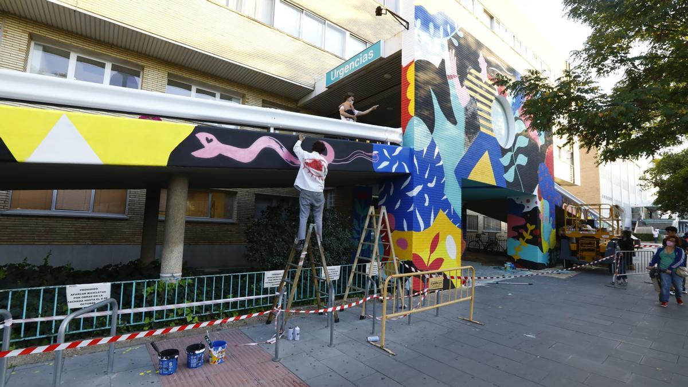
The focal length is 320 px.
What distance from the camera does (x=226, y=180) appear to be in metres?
7.66

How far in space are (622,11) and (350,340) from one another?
9.75m

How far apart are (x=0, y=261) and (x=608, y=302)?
1606 centimetres

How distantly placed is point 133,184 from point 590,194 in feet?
155

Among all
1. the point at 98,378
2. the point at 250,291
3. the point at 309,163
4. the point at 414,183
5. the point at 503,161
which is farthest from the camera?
the point at 503,161

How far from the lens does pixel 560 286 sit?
10406mm

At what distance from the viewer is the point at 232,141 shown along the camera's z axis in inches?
222

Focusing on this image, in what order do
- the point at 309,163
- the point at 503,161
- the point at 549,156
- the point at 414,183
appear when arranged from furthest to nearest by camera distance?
the point at 549,156, the point at 503,161, the point at 414,183, the point at 309,163

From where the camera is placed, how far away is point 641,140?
27.0 feet

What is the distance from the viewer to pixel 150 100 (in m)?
5.39

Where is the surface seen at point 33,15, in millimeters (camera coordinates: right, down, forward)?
(-8218, -4705, 8461)

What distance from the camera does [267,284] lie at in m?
5.93

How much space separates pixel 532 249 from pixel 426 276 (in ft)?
28.6

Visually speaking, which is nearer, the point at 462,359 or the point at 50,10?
the point at 462,359

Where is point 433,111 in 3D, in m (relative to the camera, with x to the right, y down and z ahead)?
(2.58, -2.36, 9.20)

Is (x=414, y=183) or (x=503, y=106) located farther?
(x=503, y=106)

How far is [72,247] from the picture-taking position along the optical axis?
30.8 feet

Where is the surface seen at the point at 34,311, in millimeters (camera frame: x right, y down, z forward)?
(-4683, 1780, 4840)

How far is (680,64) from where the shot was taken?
7719mm

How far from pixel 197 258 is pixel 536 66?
22.8 meters

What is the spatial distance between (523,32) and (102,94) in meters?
22.2

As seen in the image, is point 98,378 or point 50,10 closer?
point 98,378

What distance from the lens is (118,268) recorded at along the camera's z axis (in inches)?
311
